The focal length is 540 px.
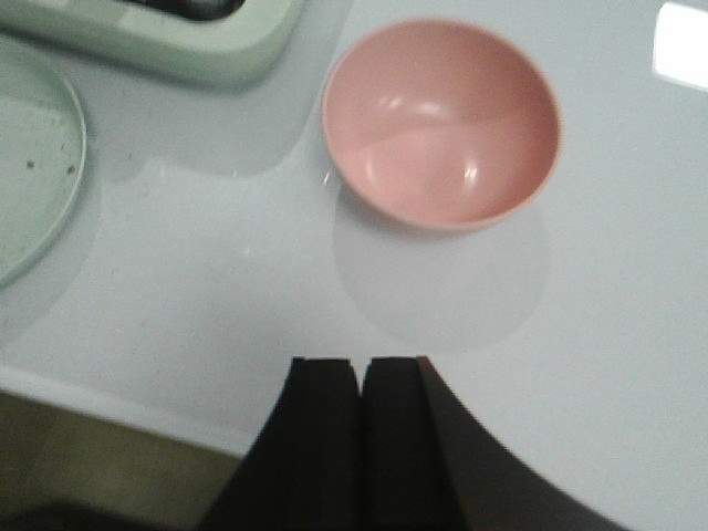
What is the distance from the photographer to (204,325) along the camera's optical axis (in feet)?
1.036

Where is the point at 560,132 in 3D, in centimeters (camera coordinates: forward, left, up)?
(30.4, -11.6, 6.7)

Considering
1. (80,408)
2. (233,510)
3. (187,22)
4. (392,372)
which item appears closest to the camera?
(233,510)

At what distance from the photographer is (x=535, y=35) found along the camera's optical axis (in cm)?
41.3

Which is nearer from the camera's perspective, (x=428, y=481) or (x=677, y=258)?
(x=428, y=481)

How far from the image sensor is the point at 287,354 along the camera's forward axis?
312 mm

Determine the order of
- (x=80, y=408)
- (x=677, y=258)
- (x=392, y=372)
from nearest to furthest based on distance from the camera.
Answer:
(x=392, y=372) < (x=80, y=408) < (x=677, y=258)

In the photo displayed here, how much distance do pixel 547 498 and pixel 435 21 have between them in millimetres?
310

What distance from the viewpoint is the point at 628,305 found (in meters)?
0.337

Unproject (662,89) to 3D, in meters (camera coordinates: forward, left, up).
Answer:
(0.403, -0.229, 0.120)

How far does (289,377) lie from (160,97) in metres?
0.319

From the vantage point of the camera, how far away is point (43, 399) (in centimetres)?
29.7

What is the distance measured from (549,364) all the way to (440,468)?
10.47 inches

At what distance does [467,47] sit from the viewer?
13.23 inches

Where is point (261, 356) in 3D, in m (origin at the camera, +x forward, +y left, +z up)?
(0.311, 0.051, -0.059)

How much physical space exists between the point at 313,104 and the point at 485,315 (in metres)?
0.183

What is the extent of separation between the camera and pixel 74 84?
36.7 cm

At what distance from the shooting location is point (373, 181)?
1.146 ft

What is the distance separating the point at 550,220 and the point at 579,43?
0.154 m

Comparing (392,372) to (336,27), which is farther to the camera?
(336,27)

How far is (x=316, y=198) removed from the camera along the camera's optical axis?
1.154 feet

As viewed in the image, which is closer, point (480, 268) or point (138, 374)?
point (138, 374)

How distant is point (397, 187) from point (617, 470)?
0.203 meters
